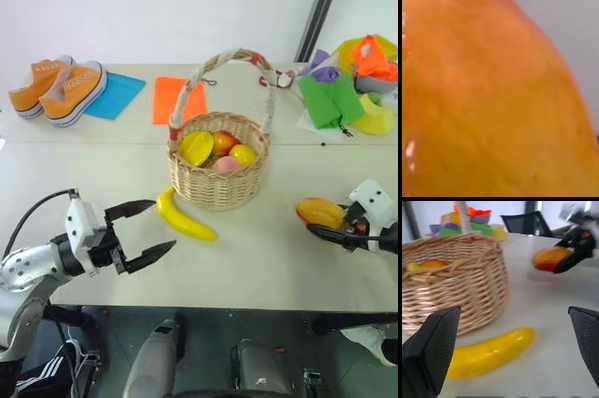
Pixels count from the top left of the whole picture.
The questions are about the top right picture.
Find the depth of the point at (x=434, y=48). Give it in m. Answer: 0.058
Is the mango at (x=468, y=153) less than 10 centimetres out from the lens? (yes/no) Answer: yes
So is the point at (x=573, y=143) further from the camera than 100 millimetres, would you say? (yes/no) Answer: no
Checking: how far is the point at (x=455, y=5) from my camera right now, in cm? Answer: 6.5
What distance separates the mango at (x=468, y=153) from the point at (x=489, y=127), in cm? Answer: 0.6
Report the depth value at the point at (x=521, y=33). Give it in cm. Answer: 6.9
